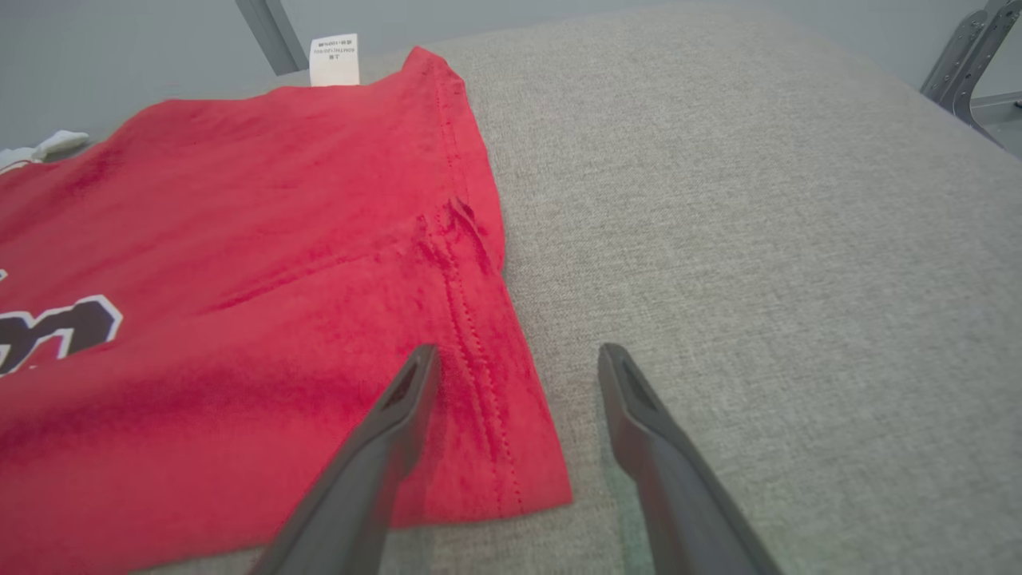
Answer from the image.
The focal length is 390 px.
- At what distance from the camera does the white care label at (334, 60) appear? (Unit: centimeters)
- Around 21.0 centimeters.
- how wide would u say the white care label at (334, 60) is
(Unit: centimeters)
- Approximately 2.6 centimeters.
